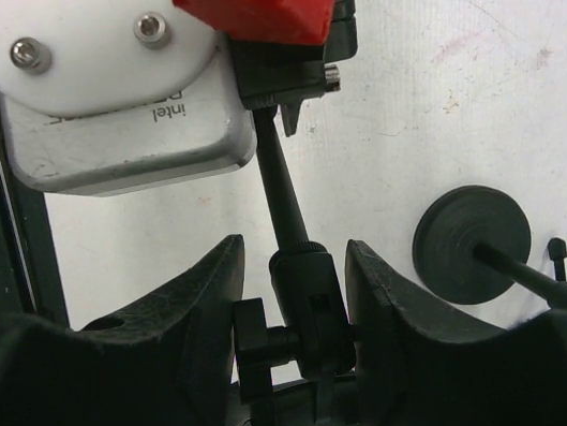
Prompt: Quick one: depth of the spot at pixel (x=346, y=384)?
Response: 12.8 centimetres

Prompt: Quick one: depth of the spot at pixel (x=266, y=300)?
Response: 38.8 centimetres

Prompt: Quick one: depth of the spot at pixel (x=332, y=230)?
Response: 38.0 centimetres

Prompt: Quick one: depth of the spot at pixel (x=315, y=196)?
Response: 37.1 centimetres

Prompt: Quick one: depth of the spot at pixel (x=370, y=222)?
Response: 38.3 centimetres

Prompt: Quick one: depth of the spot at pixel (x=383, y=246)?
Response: 38.9 centimetres

